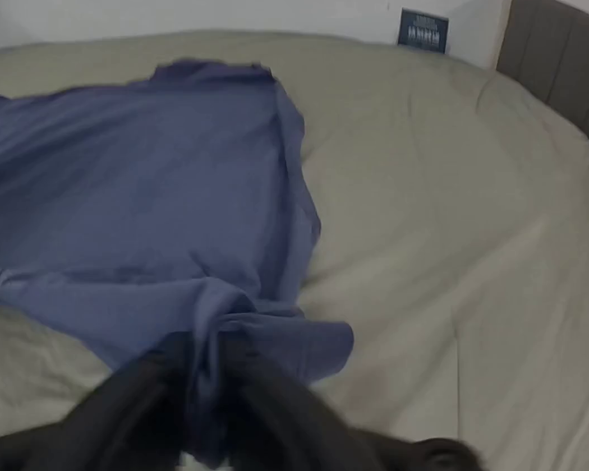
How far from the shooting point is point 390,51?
31.05 inches

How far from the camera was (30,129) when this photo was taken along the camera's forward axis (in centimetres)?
34.9

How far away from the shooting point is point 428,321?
0.258 metres

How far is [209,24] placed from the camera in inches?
34.35

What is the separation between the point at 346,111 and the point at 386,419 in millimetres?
421

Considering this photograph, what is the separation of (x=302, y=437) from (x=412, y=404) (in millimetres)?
193

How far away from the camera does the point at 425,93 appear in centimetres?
57.2

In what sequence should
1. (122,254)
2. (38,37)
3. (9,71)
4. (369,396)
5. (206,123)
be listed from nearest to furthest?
(369,396) < (122,254) < (206,123) < (9,71) < (38,37)

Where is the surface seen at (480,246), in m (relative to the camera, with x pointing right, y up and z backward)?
(0.204, -0.017, -0.319)

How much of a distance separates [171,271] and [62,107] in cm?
40.6

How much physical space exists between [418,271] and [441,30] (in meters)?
1.002

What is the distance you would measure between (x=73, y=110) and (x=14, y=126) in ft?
0.373

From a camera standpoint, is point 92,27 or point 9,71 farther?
point 92,27

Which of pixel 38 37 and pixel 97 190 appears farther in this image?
pixel 38 37

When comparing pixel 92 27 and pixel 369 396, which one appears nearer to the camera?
pixel 369 396

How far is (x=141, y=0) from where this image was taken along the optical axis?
0.788 meters

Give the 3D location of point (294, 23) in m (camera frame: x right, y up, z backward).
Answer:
(0.035, 0.672, -0.881)

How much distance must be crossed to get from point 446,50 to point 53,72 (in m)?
1.222

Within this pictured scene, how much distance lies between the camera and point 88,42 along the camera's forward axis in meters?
0.732

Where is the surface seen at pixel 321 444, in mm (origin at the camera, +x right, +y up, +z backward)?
(8, -43, -58)

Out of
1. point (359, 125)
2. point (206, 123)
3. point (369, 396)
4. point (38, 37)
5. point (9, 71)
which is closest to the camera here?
point (369, 396)

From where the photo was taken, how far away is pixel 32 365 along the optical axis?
0.174 meters

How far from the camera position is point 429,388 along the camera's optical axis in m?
0.220
